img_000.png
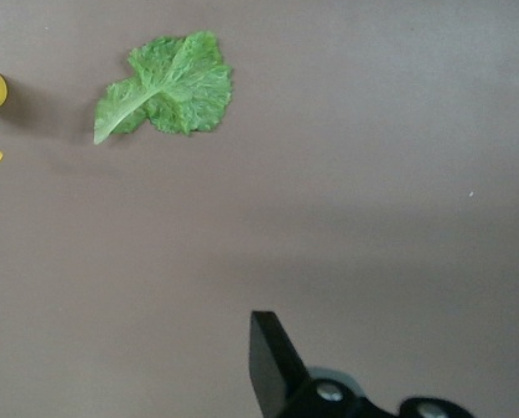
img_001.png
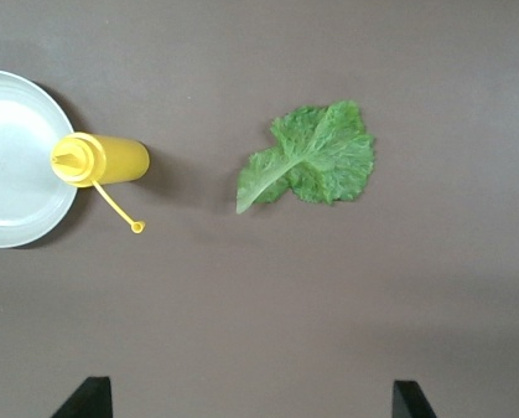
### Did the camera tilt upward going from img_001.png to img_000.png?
No.

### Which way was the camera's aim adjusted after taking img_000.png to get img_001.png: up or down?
Up.

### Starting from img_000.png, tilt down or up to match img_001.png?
Up.

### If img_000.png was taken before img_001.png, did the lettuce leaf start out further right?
No.

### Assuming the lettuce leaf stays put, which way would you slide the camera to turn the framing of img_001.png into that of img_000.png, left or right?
Right.

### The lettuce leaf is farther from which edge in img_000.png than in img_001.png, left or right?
Right.

